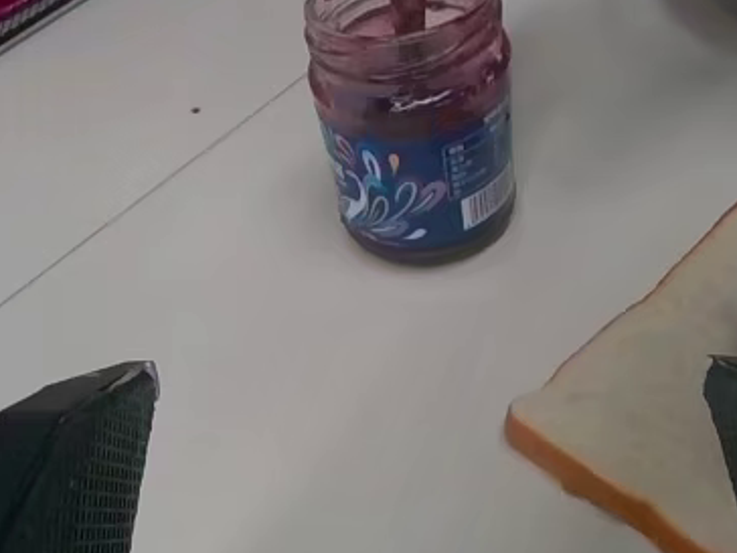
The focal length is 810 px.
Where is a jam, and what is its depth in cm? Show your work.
Location: (414, 108)
Edges: (319, 114), (508, 98)
Apparent size = sqrt((508 - 319)^2 + (114 - 98)^2) = 190 px
Real size: about 5.5 cm
Depth = focal length * real size / apparent size = 810 * 5.5 / 190 = 23.4 cm
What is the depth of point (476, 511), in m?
0.206
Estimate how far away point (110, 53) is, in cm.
39.8
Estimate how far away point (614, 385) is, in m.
0.216
